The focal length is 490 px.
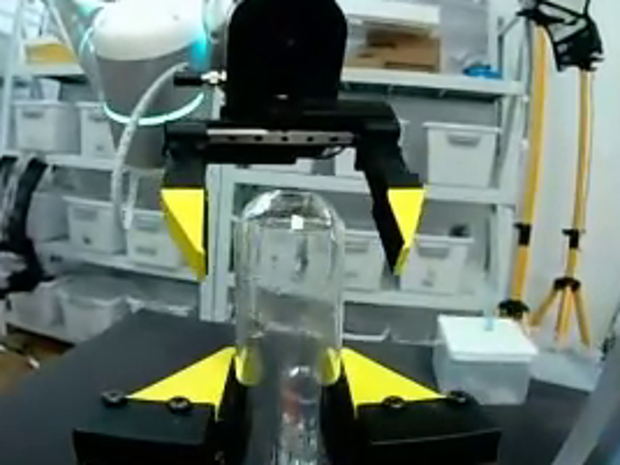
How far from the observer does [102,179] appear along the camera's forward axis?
7.827 ft

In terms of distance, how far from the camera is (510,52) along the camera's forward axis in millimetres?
2095

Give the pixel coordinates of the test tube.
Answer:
(288, 274)

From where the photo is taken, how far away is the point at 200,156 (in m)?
0.246

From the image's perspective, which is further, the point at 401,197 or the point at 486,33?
the point at 486,33

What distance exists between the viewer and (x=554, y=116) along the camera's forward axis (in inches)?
82.41

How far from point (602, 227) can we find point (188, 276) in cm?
197.1

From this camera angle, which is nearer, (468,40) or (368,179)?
(368,179)

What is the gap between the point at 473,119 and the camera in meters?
2.147

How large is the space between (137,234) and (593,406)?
1.866 meters

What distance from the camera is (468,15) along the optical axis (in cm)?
213.7

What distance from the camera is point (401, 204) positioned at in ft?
0.753

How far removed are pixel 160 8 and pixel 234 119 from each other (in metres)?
0.186

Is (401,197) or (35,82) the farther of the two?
(35,82)

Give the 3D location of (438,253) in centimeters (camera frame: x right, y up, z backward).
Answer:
(47.9, -8.3, -178.8)

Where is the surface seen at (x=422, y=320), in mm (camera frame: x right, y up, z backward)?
(491, -391, -2089)

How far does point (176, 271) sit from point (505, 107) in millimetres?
1605

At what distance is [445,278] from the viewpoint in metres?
1.820
